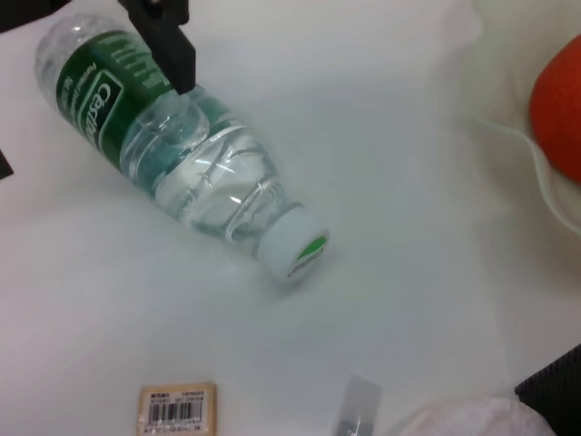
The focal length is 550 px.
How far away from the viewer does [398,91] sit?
12.93 inches

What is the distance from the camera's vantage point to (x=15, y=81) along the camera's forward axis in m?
0.344

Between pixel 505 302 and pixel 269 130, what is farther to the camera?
pixel 269 130

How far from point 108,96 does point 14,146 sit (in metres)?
0.095

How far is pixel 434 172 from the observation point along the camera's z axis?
0.300m

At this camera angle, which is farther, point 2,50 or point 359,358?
point 2,50

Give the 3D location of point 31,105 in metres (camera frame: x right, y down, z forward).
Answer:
(-0.160, -0.068, 0.334)

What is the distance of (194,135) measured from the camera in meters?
0.249

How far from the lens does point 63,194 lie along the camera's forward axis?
30.2cm

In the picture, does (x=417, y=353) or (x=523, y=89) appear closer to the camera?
(x=417, y=353)

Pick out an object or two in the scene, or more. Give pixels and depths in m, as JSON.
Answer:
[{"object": "eraser", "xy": [177, 407], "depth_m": 0.236}]

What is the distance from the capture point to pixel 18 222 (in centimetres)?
29.5

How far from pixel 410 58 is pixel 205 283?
0.187m

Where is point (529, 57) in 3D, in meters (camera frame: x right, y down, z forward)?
(0.125, -0.087, 0.298)

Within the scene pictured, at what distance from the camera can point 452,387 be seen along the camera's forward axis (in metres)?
0.246

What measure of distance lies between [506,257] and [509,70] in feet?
0.324

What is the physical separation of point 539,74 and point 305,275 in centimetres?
16.8

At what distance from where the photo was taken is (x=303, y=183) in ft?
0.985
